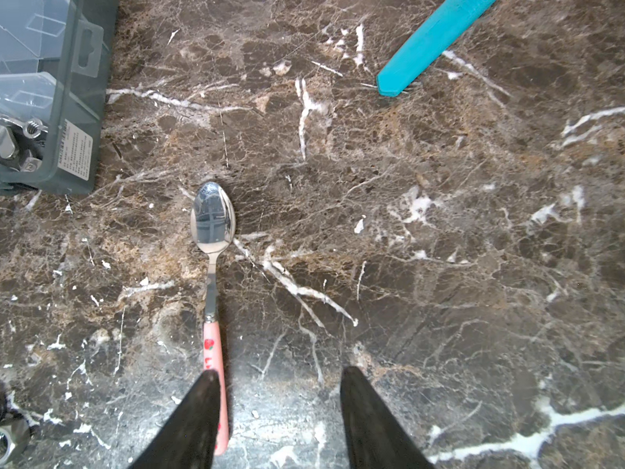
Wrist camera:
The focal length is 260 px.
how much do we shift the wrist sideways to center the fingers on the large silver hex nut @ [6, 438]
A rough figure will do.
From here, 20 centimetres to the left.
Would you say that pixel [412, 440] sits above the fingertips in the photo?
No.
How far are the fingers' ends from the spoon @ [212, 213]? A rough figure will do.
Approximately 13 centimetres.
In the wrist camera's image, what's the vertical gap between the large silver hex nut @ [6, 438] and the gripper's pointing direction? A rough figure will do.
Around 13 centimetres down, I think.
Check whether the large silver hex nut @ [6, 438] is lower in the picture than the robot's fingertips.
Yes.
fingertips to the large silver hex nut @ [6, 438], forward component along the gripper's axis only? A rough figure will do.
Still 5 centimetres.
